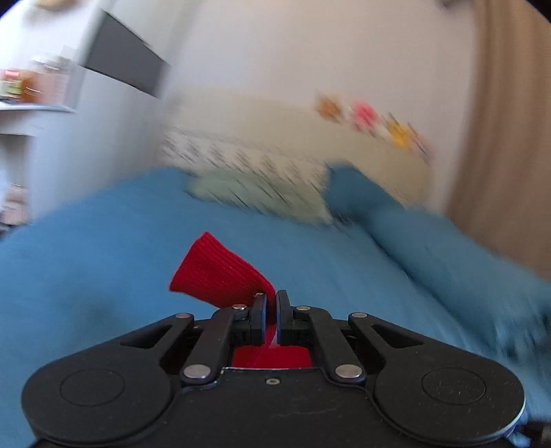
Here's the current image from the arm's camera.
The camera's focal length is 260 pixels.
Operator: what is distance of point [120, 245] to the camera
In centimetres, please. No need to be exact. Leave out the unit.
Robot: 50
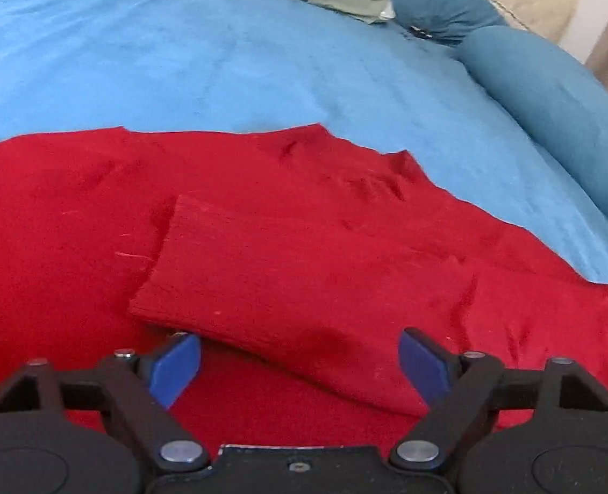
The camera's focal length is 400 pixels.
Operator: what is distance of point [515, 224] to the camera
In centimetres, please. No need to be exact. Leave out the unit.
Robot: 35
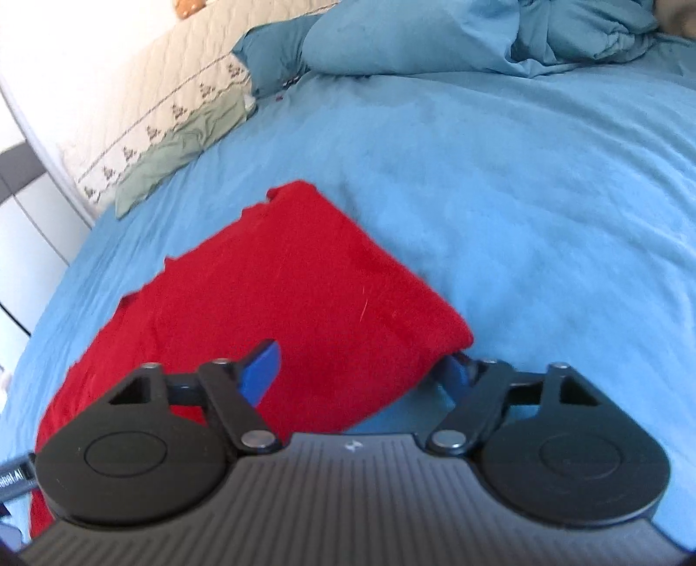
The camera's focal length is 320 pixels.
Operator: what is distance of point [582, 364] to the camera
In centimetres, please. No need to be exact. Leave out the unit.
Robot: 11
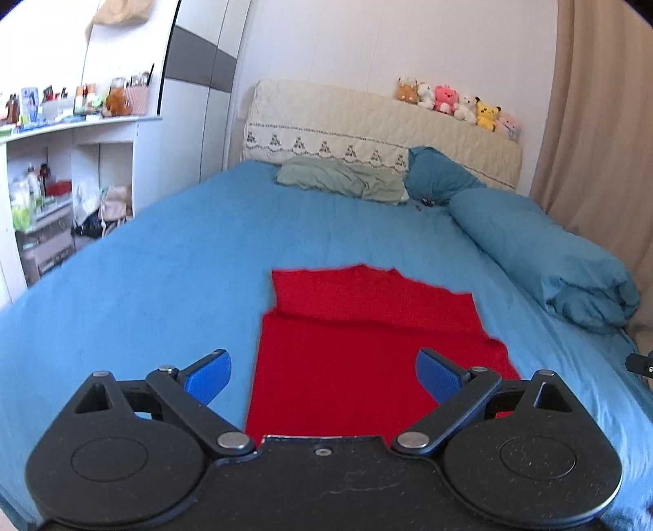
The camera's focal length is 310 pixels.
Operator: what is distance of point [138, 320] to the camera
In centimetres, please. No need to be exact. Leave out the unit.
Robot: 40
